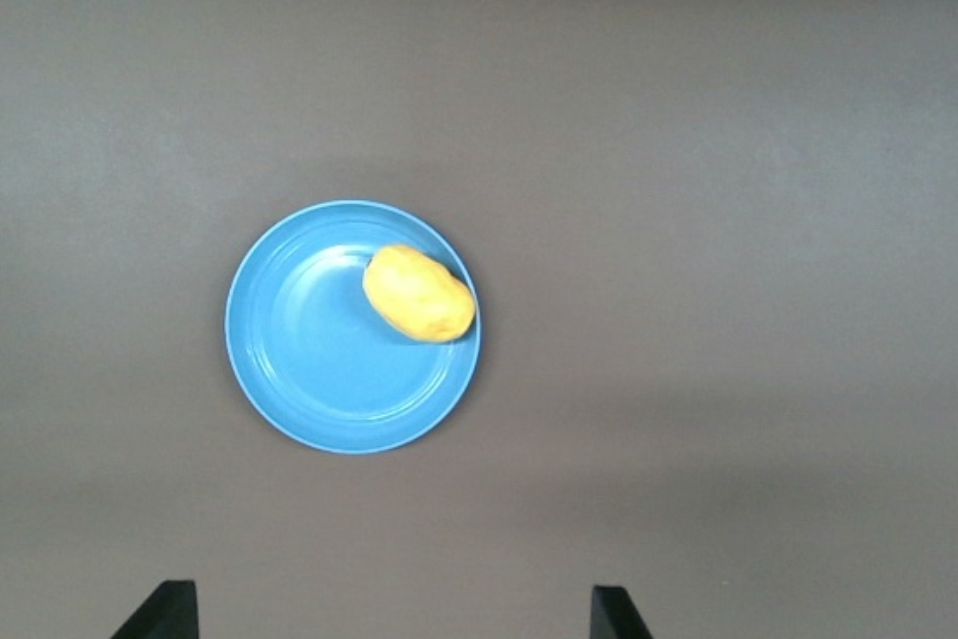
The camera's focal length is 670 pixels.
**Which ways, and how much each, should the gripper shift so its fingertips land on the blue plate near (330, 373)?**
Go 7.8 cm left, 0.0 cm up and 38.4 cm forward.

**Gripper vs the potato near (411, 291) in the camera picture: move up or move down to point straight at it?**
Shift up.

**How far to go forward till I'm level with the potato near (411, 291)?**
The potato near (411, 291): 33.2 cm.

